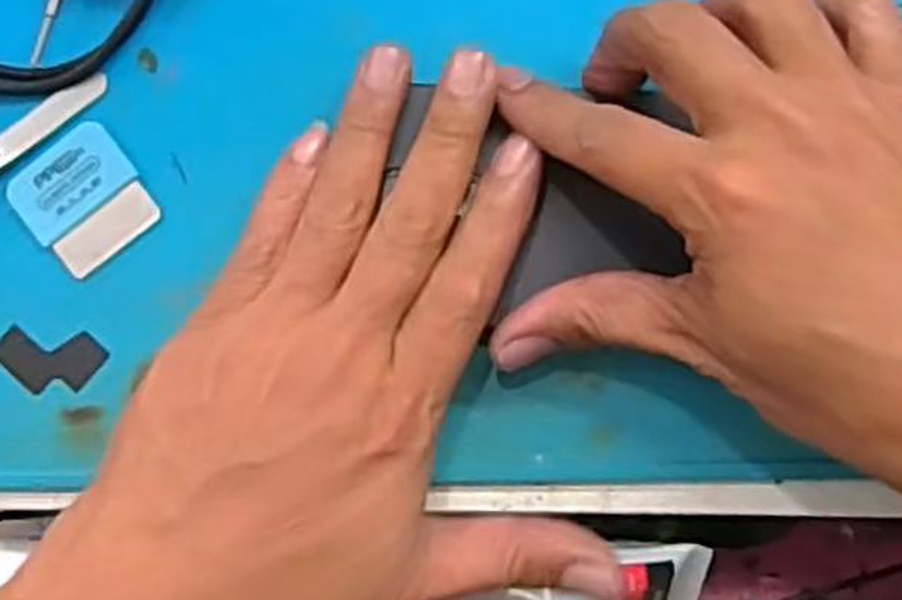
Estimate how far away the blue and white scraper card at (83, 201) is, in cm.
35.5
